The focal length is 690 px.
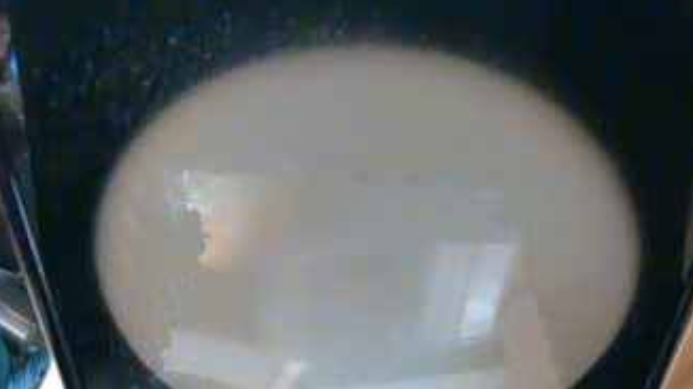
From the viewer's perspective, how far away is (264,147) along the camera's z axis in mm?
69

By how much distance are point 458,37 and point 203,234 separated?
33 millimetres

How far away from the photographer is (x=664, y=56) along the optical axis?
6.3 cm

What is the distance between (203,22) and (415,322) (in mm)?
40

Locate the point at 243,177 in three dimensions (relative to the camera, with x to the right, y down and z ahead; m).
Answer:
(-0.010, -0.002, 0.070)

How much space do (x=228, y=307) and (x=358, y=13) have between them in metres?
0.036

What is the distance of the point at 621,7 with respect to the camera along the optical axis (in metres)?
0.061

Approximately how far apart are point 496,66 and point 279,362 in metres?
0.043

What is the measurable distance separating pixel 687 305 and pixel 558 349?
0.015 m

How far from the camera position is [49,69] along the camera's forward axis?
0.066m

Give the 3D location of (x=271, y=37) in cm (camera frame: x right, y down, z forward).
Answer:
(-0.7, -1.5, 6.4)

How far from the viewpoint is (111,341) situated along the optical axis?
0.271ft

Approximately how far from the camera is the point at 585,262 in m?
0.074

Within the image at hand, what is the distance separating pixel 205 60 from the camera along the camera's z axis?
0.215 feet

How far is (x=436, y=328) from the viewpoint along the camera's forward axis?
0.261 ft

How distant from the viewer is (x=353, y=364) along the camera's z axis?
0.270 ft

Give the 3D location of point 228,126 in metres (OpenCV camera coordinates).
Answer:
(-0.011, -0.007, 0.068)
